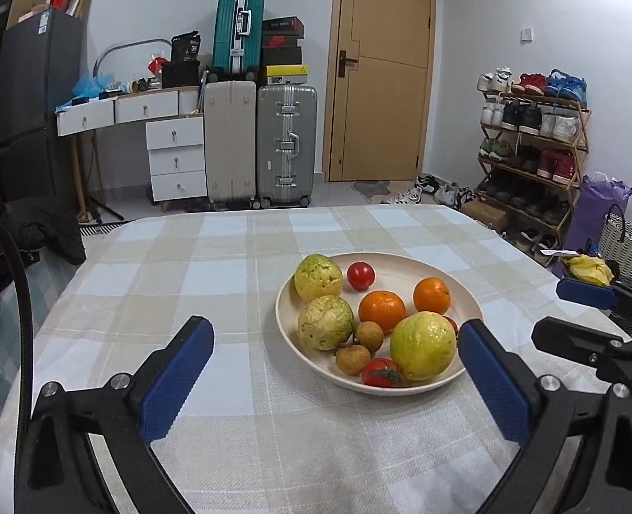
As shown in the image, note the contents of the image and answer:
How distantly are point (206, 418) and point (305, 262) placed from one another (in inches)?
7.87

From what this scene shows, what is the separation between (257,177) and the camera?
1.966 metres

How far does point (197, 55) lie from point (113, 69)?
1054 millimetres

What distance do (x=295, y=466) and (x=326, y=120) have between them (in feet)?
9.725

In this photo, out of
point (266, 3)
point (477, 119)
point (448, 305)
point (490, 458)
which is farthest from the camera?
point (477, 119)

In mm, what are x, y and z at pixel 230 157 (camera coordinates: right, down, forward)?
(-575, -649, 1822)

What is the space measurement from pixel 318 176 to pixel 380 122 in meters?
0.903

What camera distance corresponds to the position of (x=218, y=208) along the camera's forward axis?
77.16 inches

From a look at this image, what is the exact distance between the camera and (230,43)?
149.3 cm

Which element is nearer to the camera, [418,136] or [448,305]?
[448,305]

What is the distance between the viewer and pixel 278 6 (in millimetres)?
1958

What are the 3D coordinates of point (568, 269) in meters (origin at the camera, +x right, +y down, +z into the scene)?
(0.900, 0.066, 0.766)

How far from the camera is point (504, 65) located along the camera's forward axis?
173.5cm

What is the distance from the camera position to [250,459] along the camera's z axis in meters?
0.182

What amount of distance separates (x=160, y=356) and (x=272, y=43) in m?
2.279

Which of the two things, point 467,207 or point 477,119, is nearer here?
point 467,207

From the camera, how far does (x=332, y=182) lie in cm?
300.6

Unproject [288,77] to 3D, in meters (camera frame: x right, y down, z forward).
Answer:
(-0.218, -1.267, 1.808)

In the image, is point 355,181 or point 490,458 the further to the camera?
point 355,181

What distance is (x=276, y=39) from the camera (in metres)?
1.708

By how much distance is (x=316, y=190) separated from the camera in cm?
273.1

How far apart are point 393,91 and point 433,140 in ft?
2.584

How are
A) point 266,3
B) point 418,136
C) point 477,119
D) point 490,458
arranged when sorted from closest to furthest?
point 490,458
point 266,3
point 477,119
point 418,136
